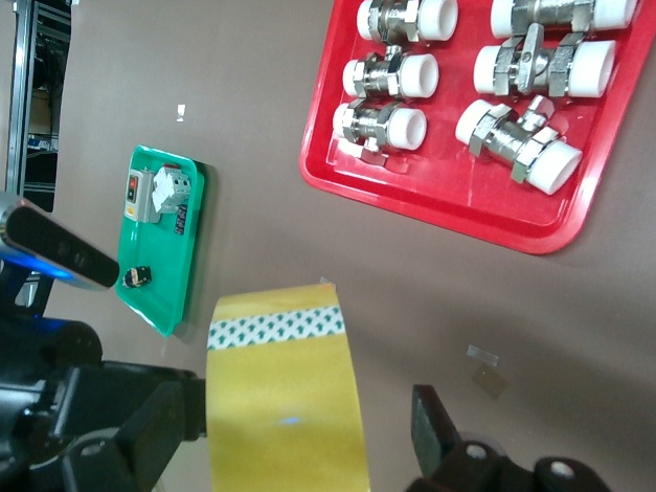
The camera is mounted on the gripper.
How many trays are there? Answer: Two trays.
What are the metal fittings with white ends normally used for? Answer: They are normally used to connect pipes or control flow through them.
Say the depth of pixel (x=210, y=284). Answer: 69.8 cm
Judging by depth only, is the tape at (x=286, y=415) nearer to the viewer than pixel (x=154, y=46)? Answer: yes
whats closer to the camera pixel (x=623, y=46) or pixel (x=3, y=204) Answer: pixel (x=3, y=204)
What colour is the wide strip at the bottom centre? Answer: The wide strip is yellow.
